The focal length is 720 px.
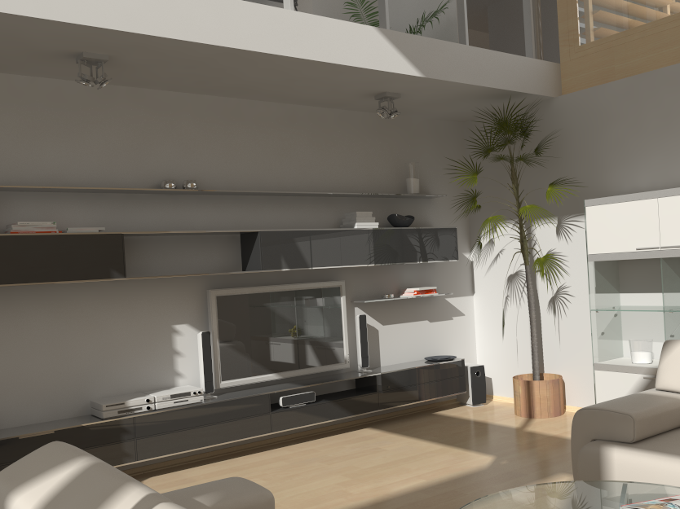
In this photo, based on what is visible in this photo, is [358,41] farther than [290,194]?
No

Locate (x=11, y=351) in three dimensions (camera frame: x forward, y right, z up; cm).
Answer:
(461, -207, -61)

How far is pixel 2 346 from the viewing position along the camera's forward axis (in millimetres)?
4585

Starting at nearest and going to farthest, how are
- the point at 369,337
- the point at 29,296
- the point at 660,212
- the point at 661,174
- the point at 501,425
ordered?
the point at 29,296 → the point at 660,212 → the point at 661,174 → the point at 501,425 → the point at 369,337

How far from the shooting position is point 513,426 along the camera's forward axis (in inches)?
224

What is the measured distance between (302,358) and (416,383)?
3.53 feet

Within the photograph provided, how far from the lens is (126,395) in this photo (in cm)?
497

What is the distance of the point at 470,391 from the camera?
658cm

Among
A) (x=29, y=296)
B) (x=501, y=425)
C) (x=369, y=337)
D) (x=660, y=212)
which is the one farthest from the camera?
(x=369, y=337)

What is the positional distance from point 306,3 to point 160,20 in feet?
7.22

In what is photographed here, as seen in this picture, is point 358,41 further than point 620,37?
No

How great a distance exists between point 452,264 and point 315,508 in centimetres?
339

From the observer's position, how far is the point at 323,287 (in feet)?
19.4

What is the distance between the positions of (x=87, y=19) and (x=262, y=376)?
2.82 metres

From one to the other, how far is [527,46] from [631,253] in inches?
81.8

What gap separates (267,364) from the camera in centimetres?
557

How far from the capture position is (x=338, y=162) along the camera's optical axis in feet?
20.2

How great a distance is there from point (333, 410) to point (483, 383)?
1.66 metres

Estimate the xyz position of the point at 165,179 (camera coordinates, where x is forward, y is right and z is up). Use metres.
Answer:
(5.27, -1.25, 0.54)

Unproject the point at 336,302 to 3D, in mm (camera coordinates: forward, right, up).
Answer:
(5971, -29, -398)

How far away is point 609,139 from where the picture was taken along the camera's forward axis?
5.75m

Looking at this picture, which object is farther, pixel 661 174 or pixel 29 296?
pixel 661 174

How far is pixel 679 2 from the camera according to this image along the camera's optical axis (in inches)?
211
